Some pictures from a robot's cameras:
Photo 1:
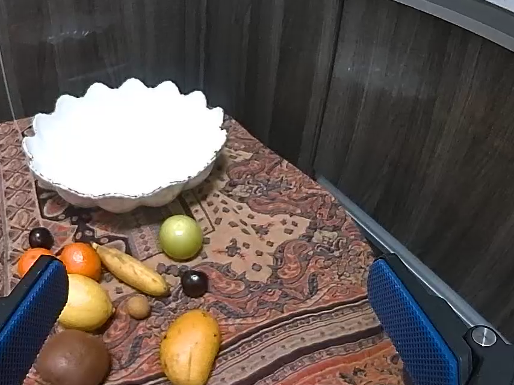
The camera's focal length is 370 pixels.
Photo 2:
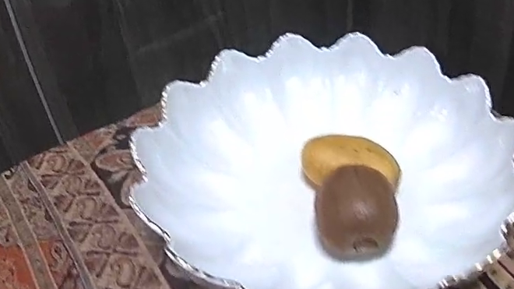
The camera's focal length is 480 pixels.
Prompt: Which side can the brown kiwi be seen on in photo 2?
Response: right

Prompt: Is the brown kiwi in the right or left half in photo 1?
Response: left

